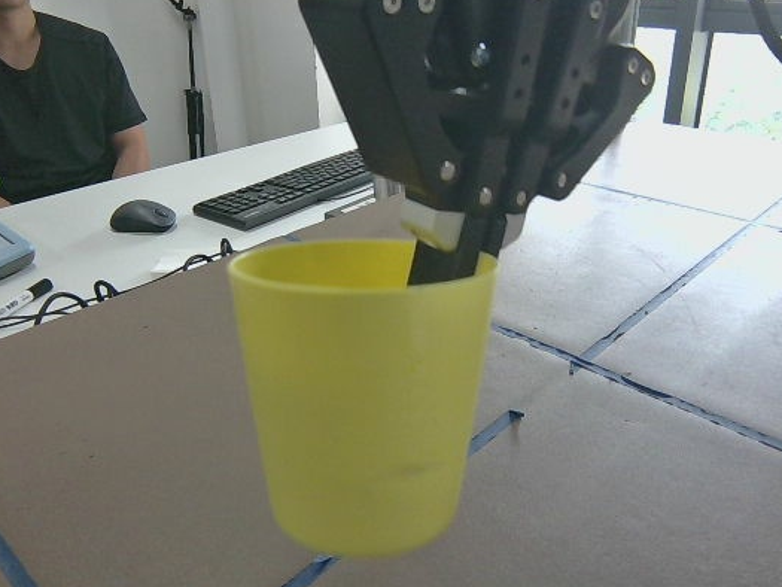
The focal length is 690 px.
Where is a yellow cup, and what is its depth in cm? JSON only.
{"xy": [365, 362], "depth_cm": 21.3}
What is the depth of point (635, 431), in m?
0.485
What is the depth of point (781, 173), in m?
0.995
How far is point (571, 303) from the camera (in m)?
0.658
